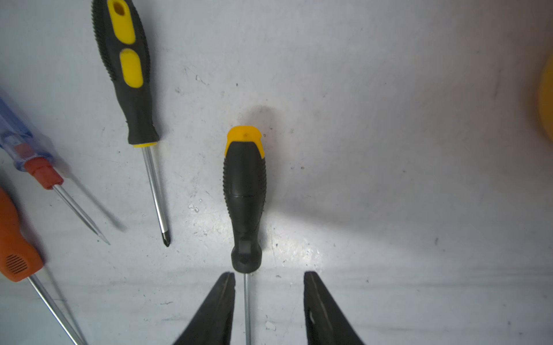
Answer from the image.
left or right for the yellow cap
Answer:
Left.
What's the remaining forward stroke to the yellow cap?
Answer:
1.6 inches.
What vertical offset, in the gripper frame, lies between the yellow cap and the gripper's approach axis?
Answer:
2.3 inches up.
